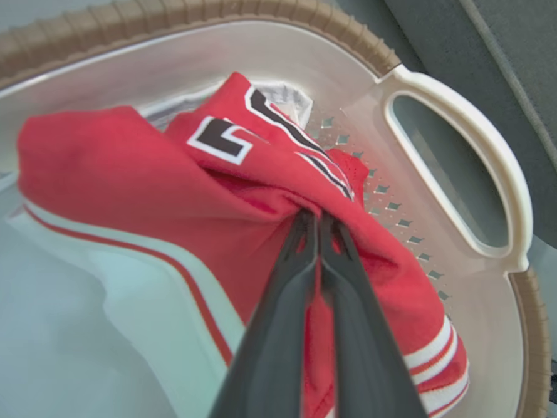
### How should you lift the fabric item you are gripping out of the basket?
Pinch firmly, lift slowly, avoid snagging

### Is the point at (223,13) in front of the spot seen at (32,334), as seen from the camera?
yes

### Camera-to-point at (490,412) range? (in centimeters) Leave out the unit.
14.0

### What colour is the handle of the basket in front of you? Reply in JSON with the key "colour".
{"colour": "white"}

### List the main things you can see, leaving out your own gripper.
laundry basket, red jersey, white cloth

